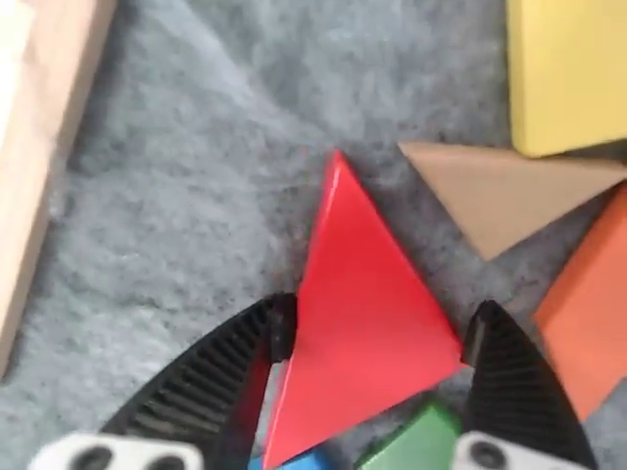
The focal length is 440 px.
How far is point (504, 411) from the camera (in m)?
0.083
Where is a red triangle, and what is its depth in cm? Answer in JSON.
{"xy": [363, 324], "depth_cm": 11.3}
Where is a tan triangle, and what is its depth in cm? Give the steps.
Location: (501, 197)
Edges: (502, 251), (513, 151)
Size in pixels = √((513 − 502)² + (251 − 151)²) = 101 px
Real size ≈ 2.3 cm
Distance from the camera = focal length × real size ÷ size in pixels = 440 × 2.3 ÷ 101 = 10.0 cm
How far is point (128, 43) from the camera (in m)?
0.090
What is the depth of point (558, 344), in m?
0.112
